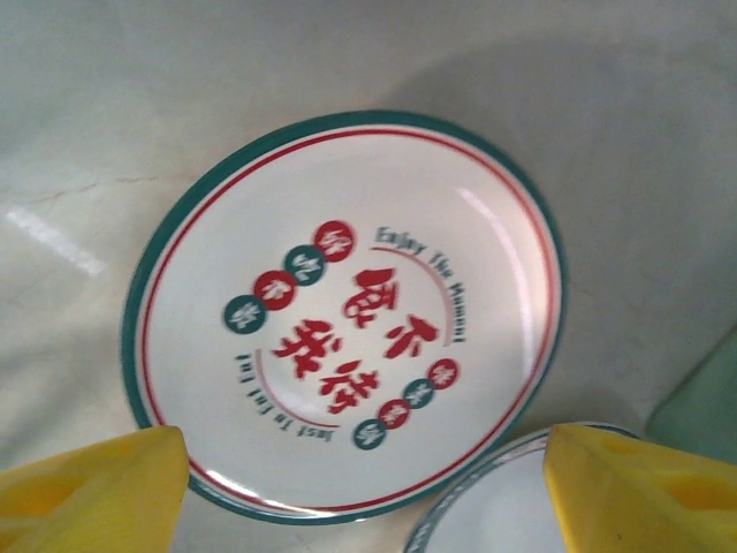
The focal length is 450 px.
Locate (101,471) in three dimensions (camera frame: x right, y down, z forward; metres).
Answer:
(-0.041, 0.030, 0.070)

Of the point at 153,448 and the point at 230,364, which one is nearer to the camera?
the point at 153,448

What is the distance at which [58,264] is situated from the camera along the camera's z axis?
0.152 meters

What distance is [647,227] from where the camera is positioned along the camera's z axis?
0.221 metres

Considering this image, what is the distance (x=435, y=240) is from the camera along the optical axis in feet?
0.607

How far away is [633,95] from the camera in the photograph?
19.2 centimetres

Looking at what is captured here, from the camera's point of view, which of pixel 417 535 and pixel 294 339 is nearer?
pixel 294 339

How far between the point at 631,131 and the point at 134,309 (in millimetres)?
214

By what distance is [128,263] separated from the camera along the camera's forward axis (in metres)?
0.159

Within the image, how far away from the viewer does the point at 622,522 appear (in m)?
0.067

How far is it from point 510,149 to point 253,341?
0.423 ft

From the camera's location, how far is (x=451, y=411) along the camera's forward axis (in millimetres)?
219

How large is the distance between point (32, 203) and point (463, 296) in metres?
0.163

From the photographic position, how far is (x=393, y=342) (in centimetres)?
19.6

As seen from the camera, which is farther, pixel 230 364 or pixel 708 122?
pixel 708 122

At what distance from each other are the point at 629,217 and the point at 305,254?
6.19 inches

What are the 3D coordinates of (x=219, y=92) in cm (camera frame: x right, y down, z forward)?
(-4.6, -6.0, 14.7)
